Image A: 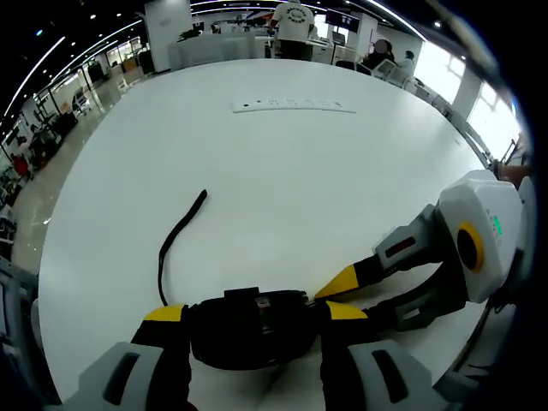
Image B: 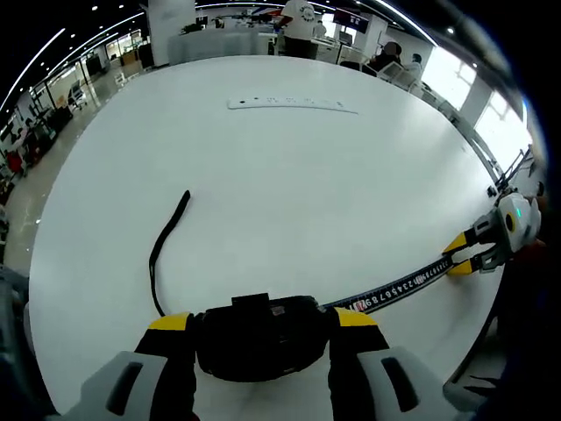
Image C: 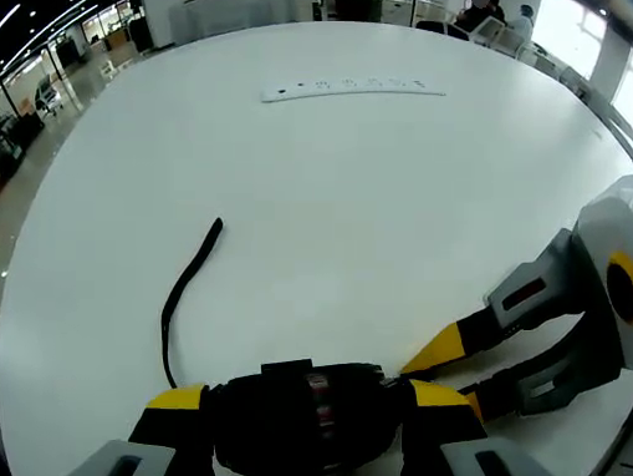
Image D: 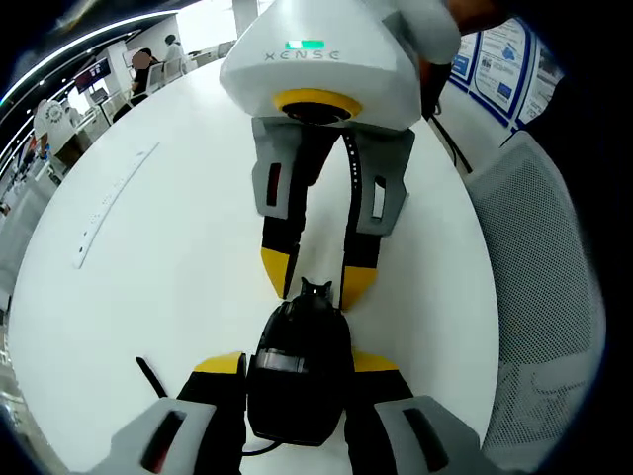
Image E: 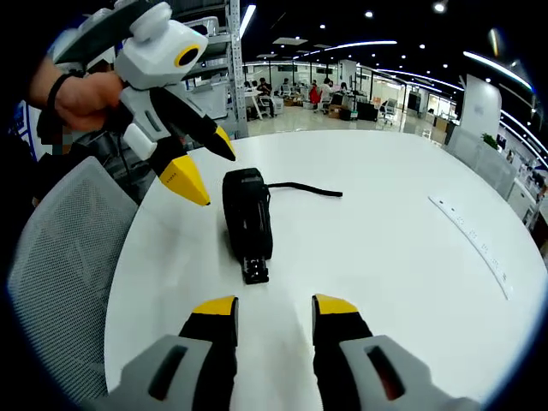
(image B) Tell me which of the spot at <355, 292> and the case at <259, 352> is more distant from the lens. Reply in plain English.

When the spot at <355, 292> and the case at <259, 352> are compared by camera distance, the farther is the spot at <355, 292>.

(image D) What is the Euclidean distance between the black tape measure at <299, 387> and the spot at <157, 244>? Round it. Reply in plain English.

The real-world distance between the black tape measure at <299, 387> and the spot at <157, 244> is approximately 0.22 m.

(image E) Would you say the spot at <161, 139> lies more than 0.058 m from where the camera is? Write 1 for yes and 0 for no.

1

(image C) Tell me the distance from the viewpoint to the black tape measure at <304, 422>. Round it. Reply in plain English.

The black tape measure at <304, 422> has a depth from the camera of 0.07 m.

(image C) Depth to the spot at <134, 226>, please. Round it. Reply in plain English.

The camera depth at the spot at <134, 226> is 0.21 m.

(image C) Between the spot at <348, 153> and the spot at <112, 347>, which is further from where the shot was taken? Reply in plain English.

Measured from the camera, the farther of the spot at <112, 347> and the spot at <348, 153> is the spot at <348, 153>.

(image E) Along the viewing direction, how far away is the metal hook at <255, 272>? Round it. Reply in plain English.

Along the camera's viewing axis, the metal hook at <255, 272> is 0.18 m out.

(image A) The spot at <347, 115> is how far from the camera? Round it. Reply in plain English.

From where the picture was taken, the spot at <347, 115> is about 0.33 m away.

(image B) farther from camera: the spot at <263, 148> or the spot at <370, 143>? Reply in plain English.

Of the pair the spot at <263, 148> and the spot at <370, 143>, the one farther out is the spot at <370, 143>.

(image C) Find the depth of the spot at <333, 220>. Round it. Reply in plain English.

The camera depth at the spot at <333, 220> is 0.21 m.

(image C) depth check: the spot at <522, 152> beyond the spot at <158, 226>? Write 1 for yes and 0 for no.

1

